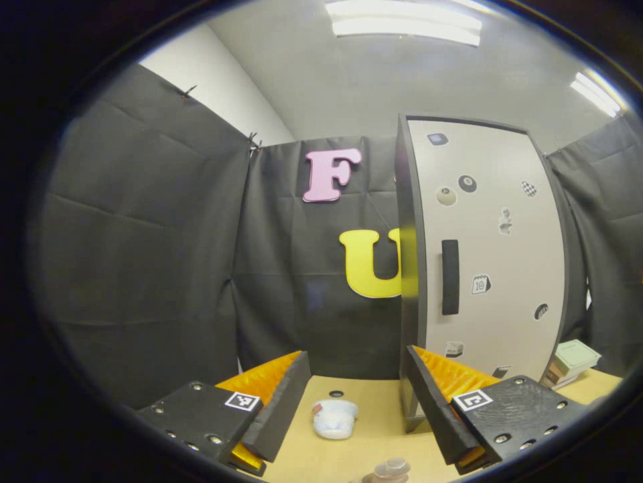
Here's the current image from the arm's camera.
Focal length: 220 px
Q1. Compute the depth of pixel (232, 149) in camera coordinates. Answer in centimetres.
A1. Depth: 102.1cm.

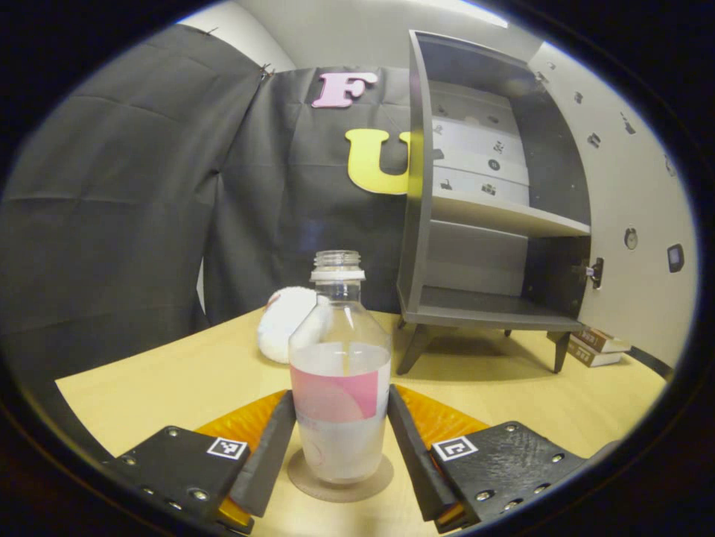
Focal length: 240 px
Q2. Compute the depth of the wooden table at (164, 388) in camera coordinates. Answer in centimetres.
A2. Depth: 22.8cm.

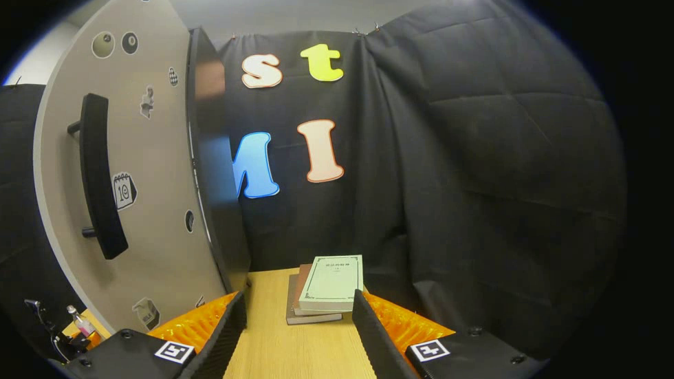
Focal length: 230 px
Q3. Compute the depth of the swung-out cabinet door at (146, 178) in camera coordinates. Answer in centimetres.
A3. Depth: 19.3cm.

